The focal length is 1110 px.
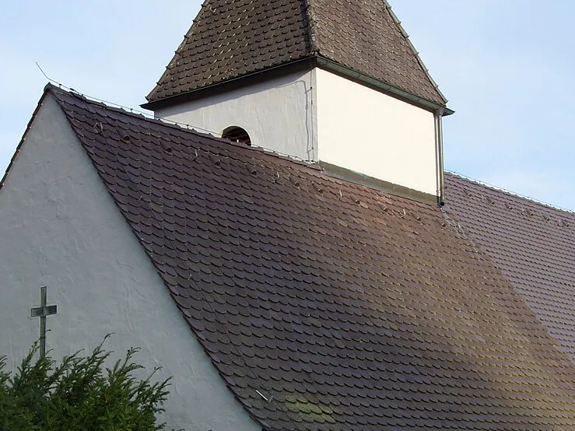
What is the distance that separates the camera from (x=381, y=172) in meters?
19.4

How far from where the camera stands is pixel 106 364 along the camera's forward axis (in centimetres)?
1296

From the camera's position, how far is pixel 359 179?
61.9ft

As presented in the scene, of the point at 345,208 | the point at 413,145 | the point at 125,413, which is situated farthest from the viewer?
the point at 413,145

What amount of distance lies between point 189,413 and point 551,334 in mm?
9972

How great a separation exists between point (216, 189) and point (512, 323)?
6111 mm

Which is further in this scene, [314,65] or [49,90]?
[314,65]

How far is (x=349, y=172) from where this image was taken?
18664 millimetres

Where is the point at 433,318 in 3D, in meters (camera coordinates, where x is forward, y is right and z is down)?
(16.16, 2.12, 1.50)

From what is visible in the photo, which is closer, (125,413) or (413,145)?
(125,413)

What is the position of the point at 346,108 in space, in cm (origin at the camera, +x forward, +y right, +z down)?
(1879, 99, -180)

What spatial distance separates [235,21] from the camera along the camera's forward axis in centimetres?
1982

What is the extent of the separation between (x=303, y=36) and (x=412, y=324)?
5.52m

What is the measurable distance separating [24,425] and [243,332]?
11.4 ft

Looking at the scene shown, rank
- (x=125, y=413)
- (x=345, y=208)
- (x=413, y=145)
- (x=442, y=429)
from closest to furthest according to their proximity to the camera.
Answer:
1. (x=125, y=413)
2. (x=442, y=429)
3. (x=345, y=208)
4. (x=413, y=145)

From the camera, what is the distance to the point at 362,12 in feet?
66.2

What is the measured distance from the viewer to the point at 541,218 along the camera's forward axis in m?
25.9

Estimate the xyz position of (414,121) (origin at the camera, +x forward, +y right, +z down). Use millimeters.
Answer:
(20363, 2313, -1710)

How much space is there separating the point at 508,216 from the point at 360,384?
12031 millimetres

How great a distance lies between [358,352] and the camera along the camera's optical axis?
546 inches

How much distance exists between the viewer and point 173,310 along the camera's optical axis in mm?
12437

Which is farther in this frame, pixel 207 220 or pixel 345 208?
pixel 345 208

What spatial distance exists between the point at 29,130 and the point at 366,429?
5796mm
